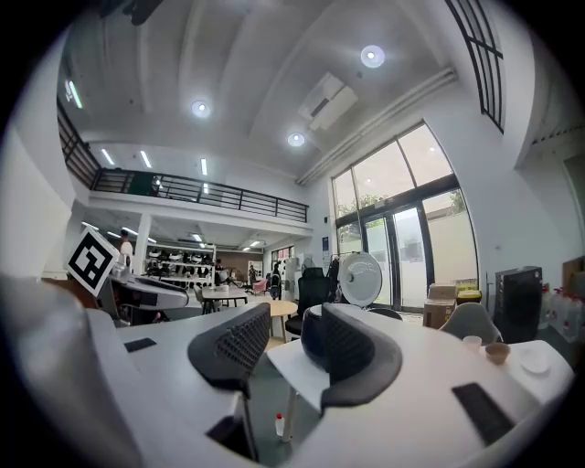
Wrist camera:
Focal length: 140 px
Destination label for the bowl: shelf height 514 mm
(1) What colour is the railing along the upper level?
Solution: Black
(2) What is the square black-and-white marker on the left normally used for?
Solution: It is normally used as a visual marker that a camera can detect to work out position and orientation.
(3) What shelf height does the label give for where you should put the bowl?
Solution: 514 mm
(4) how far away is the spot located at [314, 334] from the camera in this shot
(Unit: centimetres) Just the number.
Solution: 49
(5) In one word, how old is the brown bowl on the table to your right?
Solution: Unknown
